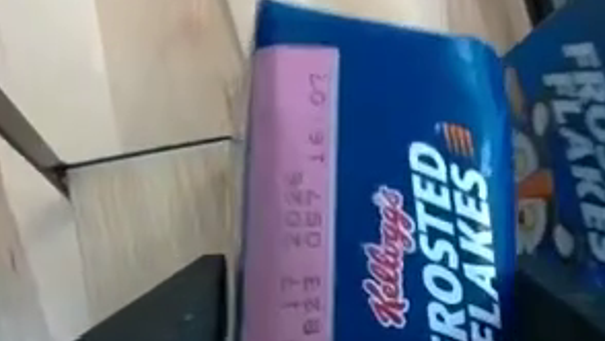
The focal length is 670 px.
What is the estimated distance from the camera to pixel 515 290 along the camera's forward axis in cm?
9.7

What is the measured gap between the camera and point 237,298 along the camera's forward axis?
0.094 metres

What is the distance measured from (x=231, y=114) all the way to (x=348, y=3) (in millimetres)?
72

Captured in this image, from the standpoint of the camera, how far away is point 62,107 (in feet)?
0.853

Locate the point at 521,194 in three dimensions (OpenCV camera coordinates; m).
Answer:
(0.056, 0.006, 0.172)

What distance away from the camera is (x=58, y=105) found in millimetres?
260

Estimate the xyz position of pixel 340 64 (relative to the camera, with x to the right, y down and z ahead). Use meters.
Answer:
(0.006, -0.016, 0.099)

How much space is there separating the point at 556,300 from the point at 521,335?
1.2 centimetres

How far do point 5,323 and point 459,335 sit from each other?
198 millimetres

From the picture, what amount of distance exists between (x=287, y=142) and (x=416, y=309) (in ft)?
0.097

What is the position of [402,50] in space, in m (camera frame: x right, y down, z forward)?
(0.015, -0.018, 0.102)

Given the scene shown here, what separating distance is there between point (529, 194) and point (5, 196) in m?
0.186

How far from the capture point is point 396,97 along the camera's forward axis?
0.327 feet

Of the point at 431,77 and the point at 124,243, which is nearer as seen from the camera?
the point at 431,77

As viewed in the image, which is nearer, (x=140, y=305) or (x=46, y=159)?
(x=140, y=305)

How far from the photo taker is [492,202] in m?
0.099

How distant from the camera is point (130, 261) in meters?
0.209

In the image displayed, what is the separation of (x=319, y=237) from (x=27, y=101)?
7.86 inches

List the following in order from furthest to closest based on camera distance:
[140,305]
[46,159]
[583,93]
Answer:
[46,159]
[583,93]
[140,305]

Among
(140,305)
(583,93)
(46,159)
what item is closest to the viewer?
(140,305)

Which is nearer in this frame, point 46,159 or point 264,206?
point 264,206

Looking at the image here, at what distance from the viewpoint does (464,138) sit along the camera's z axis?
0.100 metres

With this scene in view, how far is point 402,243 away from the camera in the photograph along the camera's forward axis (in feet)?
0.311
